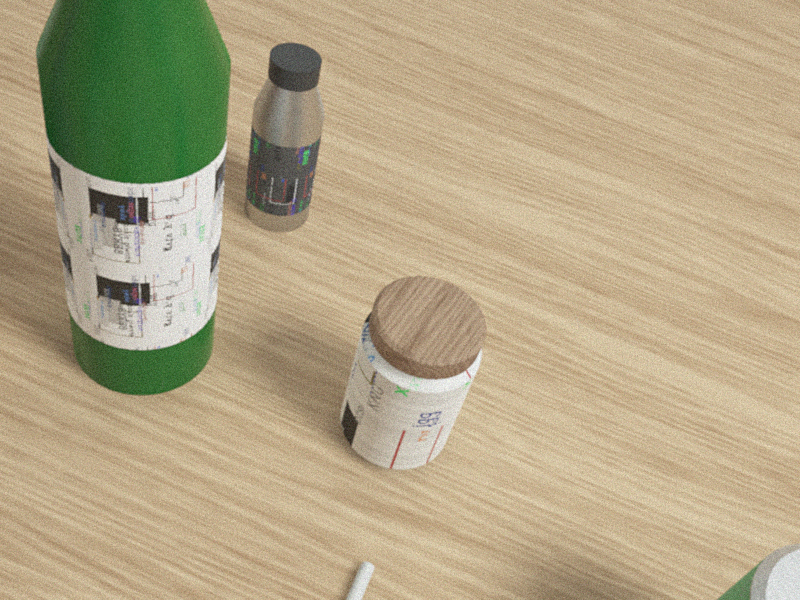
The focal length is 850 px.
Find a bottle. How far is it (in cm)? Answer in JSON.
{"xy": [285, 140], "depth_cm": 50.5}
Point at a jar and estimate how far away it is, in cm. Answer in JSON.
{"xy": [412, 371], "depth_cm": 39.5}
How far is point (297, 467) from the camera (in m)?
0.448
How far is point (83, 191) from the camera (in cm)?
35.6
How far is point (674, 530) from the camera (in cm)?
46.8
